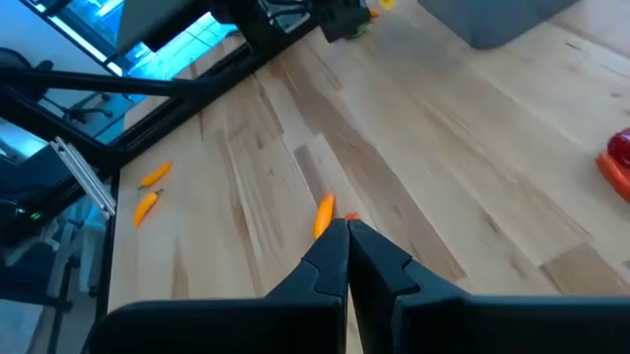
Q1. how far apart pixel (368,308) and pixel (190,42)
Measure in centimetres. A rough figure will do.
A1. 81 cm

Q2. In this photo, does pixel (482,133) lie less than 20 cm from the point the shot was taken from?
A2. nope

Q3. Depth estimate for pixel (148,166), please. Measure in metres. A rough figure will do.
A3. 0.55 m

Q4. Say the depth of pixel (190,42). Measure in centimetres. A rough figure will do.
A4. 74 cm

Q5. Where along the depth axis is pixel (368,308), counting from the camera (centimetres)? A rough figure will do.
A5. 8 cm

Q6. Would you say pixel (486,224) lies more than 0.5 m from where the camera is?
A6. nope

